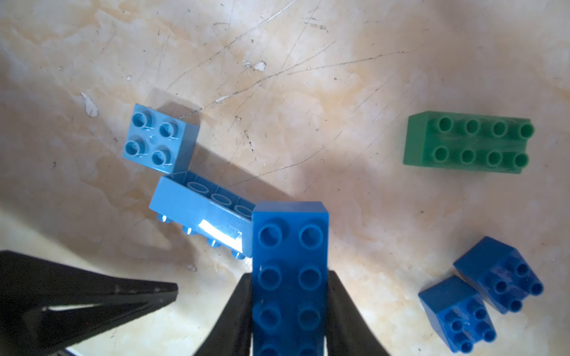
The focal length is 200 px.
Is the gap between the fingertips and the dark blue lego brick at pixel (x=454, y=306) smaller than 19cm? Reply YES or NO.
YES
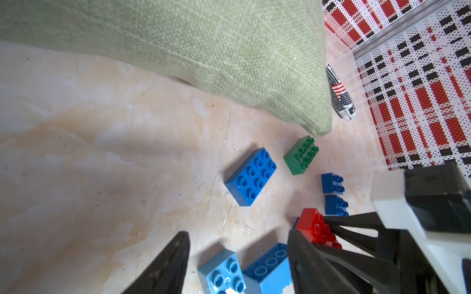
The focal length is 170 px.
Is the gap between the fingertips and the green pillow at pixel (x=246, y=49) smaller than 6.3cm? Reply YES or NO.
NO
